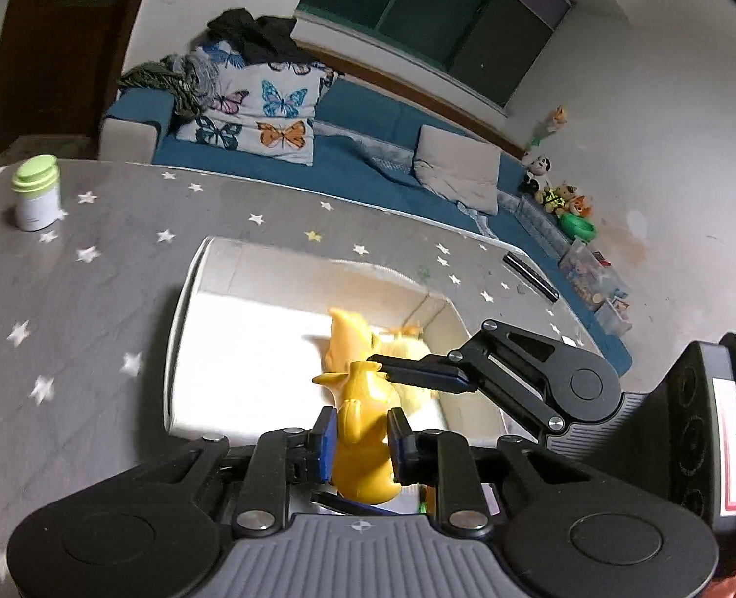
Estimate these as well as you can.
measured depth of the grey starred table near 66,287 ... 269 mm
depth to pixel 546,228 ... 2191 mm
the black bar near 532,277 distance from viewpoint ... 792 mm
the yellow rubber duck near 365,415 distance from lens ... 153 mm
depth of the open white box near 189,297 ... 253 mm
pixel 458,55 depth from viewpoint ... 2366 mm
